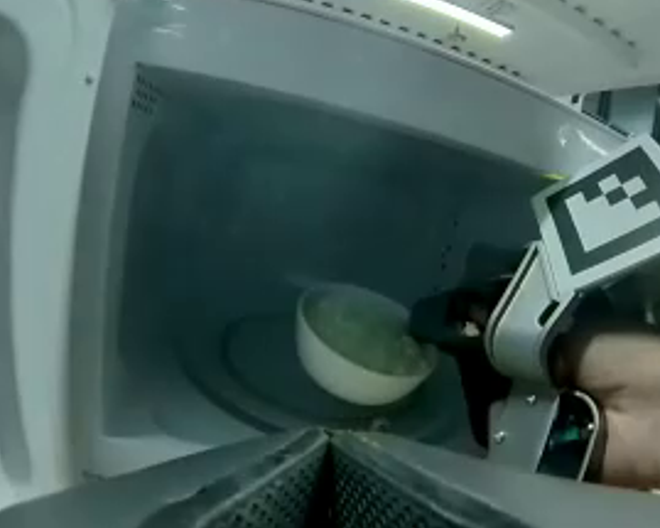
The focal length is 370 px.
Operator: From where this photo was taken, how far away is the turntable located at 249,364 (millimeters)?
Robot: Somewhere near 280 mm.
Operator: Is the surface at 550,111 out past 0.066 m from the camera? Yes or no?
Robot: yes
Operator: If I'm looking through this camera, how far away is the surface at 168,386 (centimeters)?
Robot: It's about 21.3 cm away.
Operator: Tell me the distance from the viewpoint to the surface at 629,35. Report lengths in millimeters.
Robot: 2536 mm, roughly.
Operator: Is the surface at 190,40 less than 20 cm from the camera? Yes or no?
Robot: yes
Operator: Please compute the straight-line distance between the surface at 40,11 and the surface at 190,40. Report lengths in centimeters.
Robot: That's roughly 6.2 cm.
